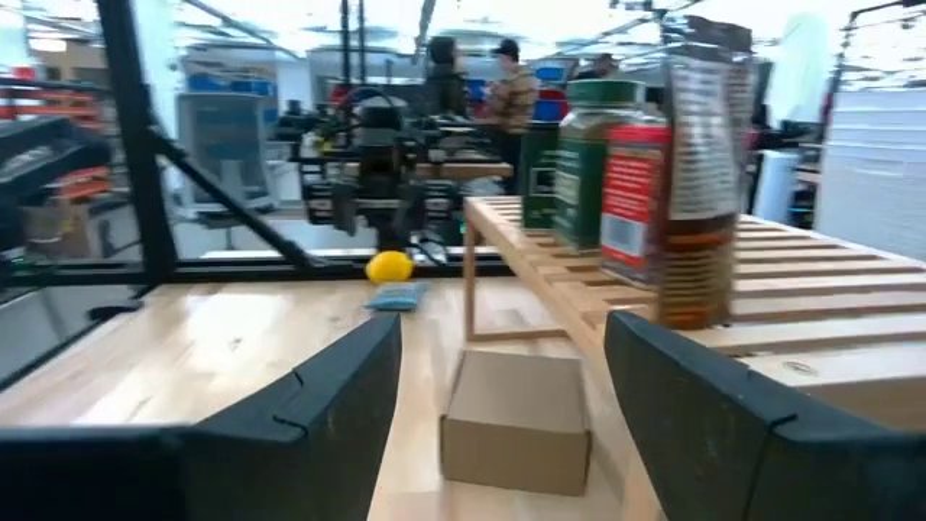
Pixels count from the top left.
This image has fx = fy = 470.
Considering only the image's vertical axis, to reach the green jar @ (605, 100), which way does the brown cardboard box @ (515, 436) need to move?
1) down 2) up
2
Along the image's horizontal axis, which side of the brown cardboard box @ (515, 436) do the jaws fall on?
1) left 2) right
1
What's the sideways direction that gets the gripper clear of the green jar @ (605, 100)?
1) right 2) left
2
